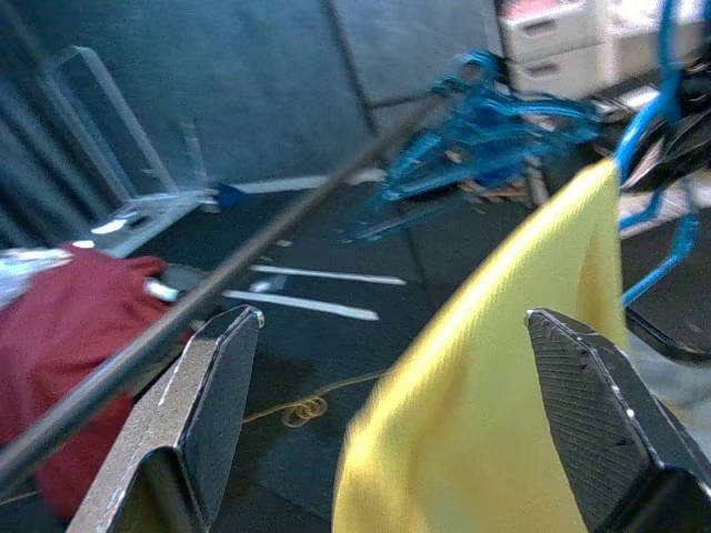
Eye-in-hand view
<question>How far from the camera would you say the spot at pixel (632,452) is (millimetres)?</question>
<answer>~69 millimetres</answer>
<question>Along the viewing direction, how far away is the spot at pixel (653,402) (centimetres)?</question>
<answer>~7.3 centimetres</answer>
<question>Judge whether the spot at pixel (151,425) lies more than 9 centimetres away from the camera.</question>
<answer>No</answer>
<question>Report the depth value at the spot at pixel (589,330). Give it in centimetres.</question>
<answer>~9.0 centimetres</answer>
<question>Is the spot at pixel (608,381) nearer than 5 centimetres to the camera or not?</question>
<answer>No</answer>
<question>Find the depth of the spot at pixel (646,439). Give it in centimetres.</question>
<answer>~6.7 centimetres</answer>
